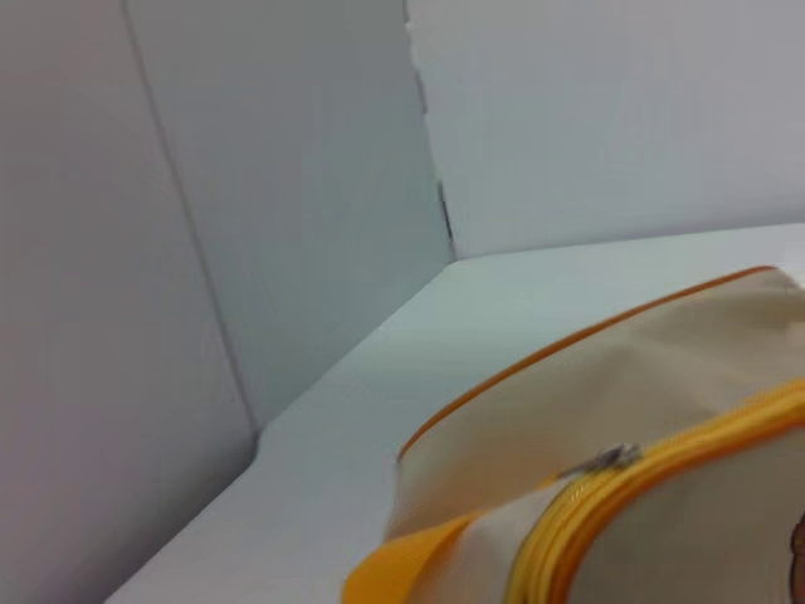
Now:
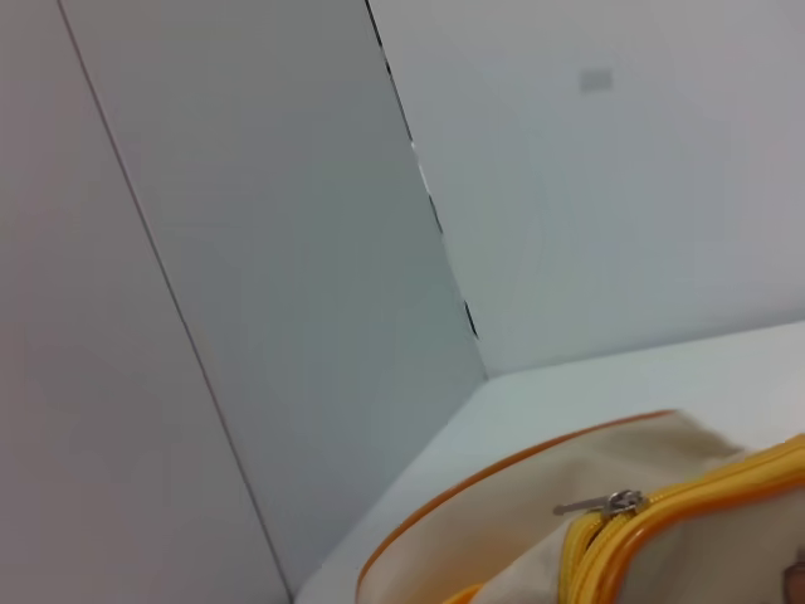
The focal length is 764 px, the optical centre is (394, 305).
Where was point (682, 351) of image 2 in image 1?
[642, 247]
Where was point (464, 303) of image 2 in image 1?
[438, 185]
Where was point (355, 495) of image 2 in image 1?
[320, 352]
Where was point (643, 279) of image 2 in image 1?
[615, 175]
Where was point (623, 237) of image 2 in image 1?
[601, 130]
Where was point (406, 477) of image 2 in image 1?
[370, 342]
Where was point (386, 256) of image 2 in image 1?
[367, 125]
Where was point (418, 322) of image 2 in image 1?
[392, 197]
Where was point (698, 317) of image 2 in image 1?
[662, 217]
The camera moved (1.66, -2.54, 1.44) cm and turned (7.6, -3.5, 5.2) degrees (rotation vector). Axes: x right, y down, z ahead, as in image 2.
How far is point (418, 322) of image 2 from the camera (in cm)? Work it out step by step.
Match in image 1: (392, 197)
Lens distortion: small
With the camera's turn undone = (392, 197) rotated by (-7.6, 3.5, -5.2) degrees = (433, 297)
Disparity in y = 297 - 322 = -25 px
Pixels from centre = 297 - 305 = -8 px
Depth = (focal length · move down - pixels from centre · move ahead) / disparity = (764 · (-2.54) - (-8) · 1.44) / (-25) = (-1940.56 - (-11.52)) / (-25) = -1929.04 / (-25) = 77.2 cm
